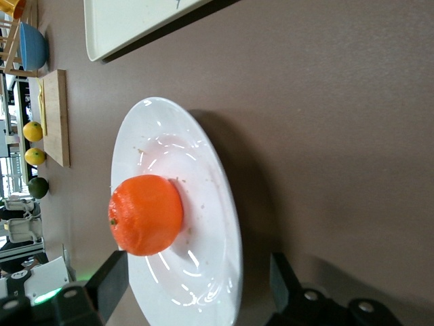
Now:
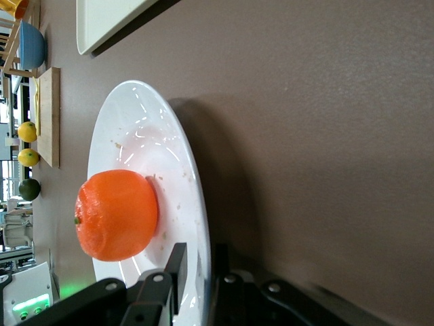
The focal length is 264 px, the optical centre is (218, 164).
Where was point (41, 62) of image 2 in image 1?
[43, 62]
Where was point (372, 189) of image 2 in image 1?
[372, 194]
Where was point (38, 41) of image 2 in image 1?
[39, 42]
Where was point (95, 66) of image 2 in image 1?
[107, 72]
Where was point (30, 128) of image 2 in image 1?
[35, 127]
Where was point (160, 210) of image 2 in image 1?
[184, 209]
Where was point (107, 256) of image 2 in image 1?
[142, 251]
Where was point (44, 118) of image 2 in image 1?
[51, 119]
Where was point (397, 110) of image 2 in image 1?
[391, 134]
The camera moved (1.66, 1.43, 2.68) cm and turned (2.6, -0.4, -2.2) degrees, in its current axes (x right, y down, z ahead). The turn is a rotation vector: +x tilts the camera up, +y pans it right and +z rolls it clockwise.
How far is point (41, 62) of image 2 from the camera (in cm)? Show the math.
Same point in image 1: (43, 62)
Lens distortion: small
With the camera's turn undone = (43, 62) rotated by (-2.6, 0.4, 2.2) degrees = (52, 70)
Parallax in x = 52 - 41 = 11 px
Pixels from centre = 52 - 218 = -166 px
Depth = (focal length * move right - pixels from centre * move ahead) / parallax = (264 * 1.66 - (-166) * 2.68) / 11 = (438.24 - (-444.88)) / 11 = 883.12 / 11 = 80.3 cm
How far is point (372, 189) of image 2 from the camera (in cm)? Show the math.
Same point in image 1: (372, 194)
Lens distortion: small
With the camera's turn undone = (372, 194) rotated by (-2.6, 0.4, 2.2) degrees = (374, 212)
Parallax in y = 212 - 189 = 23 px
Pixels from centre = 212 - 164 = 48 px
Depth = (focal length * move down - pixels from centre * move ahead) / parallax = (264 * 1.43 - 48 * 2.68) / 23 = (377.52 - 128.64) / 23 = 248.88 / 23 = 10.8 cm
